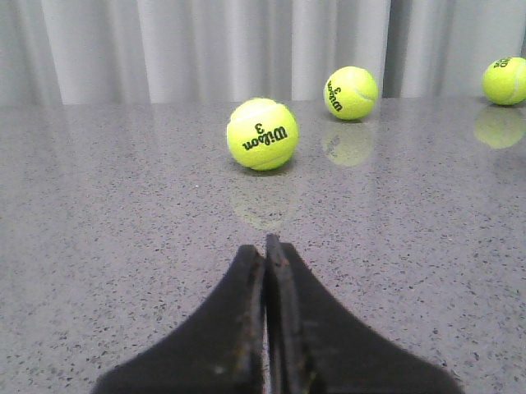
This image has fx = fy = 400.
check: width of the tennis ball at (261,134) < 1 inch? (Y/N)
N
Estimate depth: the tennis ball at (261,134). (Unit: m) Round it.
0.34 metres
